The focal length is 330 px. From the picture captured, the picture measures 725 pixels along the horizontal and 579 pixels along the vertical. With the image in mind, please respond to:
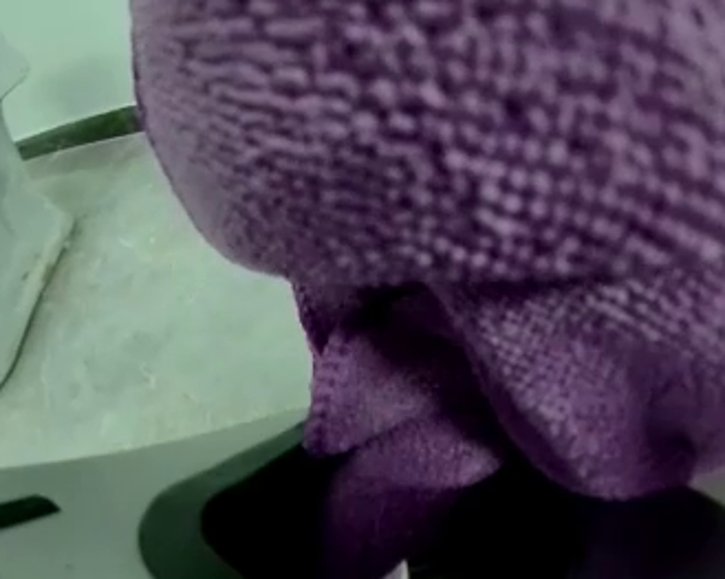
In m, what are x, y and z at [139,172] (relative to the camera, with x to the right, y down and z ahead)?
(-0.595, -0.296, 0.756)

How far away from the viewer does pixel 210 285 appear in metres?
0.568

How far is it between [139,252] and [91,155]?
56.8cm

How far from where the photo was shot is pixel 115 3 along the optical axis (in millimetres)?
505

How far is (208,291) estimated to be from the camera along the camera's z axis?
56.2cm

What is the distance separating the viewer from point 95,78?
26.59 inches

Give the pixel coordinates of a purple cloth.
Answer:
(468,102)

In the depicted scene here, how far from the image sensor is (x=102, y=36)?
570mm

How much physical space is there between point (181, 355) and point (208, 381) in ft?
0.234

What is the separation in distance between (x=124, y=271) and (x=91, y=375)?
0.216 meters

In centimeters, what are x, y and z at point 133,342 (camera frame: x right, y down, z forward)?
(-40.2, 10.2, 52.6)

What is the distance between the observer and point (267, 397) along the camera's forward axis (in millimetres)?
469

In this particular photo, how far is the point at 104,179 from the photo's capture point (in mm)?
764

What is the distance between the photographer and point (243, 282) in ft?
1.849

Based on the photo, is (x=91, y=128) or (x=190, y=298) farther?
(x=91, y=128)

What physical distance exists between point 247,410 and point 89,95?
1011 mm
